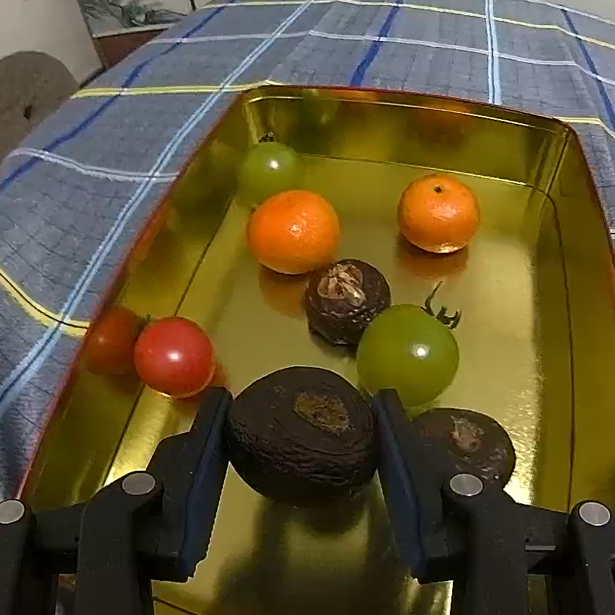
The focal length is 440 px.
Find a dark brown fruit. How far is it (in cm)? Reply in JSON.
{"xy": [299, 432], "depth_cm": 9.3}
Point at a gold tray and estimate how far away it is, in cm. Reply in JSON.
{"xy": [307, 598], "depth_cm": 12.4}
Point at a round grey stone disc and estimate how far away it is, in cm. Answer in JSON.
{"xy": [23, 86], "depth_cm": 117.1}
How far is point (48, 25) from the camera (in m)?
1.230
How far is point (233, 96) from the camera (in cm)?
31.0
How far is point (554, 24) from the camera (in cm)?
37.8
